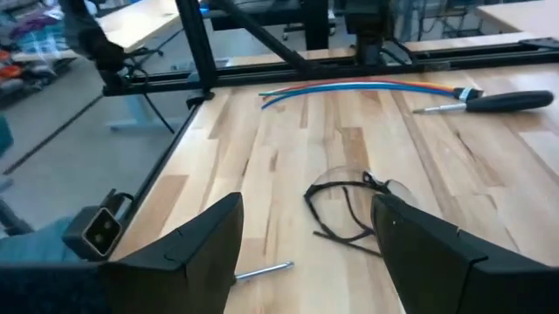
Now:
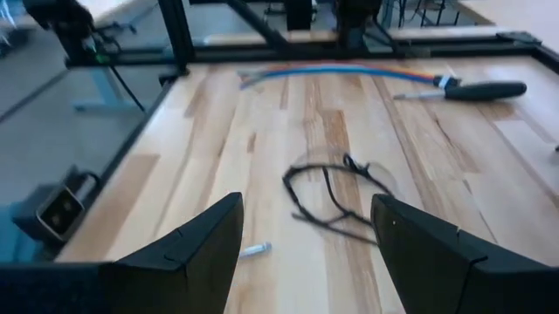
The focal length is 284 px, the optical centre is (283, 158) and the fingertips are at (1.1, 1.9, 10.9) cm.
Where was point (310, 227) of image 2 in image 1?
[332, 244]
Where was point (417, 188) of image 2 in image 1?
[438, 204]
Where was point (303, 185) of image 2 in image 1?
[324, 202]
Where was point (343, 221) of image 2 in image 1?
[364, 238]
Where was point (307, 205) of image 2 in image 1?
[329, 222]
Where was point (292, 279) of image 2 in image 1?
[314, 296]
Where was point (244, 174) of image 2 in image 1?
[266, 192]
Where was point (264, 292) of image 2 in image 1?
[287, 309]
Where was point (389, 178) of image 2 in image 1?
[409, 194]
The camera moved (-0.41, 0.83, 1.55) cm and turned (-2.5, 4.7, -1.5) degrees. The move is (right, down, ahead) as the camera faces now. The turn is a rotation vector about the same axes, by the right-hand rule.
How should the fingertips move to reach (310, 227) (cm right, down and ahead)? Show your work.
Same point in image 1: (332, 244)
Lens distortion: small
With the camera's turn undone = (332, 244) rotated by (2.5, -4.7, 1.5) degrees = (306, 231)
Disparity in x = 306 - 310 = -4 px, too small to triangulate
Estimated depth ≈ 30.0 cm
Right of the camera = (x - centre x) · depth / focal length = (310 - 283) · 30.0 / 284 = 2.9 cm
Down from the camera = (y - centre y) · depth / focal length = (227 - 158) · 30.0 / 284 = 7.3 cm
From the fingertips = (right, down, depth) - fingertips = (2.9, 7.3, 30.0) - (1.1, 1.9, 10.9) = (1.8, 5.4, 19.1) cm
Between the fingers? no
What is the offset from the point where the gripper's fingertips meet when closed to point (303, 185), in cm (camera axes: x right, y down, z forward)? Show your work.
Same point in image 1: (324, 202)
Lens distortion: small
With the camera's turn undone = (324, 202) rotated by (2.5, -4.7, 1.5) degrees = (299, 190)
Disparity in y = 190 - 185 = 5 px, too small to triangulate
Estimated depth ≈ 34.5 cm
Right of the camera = (x - centre x) · depth / focal length = (303 - 283) · 34.5 / 284 = 2.4 cm
Down from the camera = (y - centre y) · depth / focal length = (185 - 158) · 34.5 / 284 = 3.3 cm
From the fingertips = (right, down, depth) - fingertips = (2.4, 3.3, 34.5) - (1.1, 1.9, 10.9) = (1.3, 1.4, 23.6) cm
Between the fingers? no
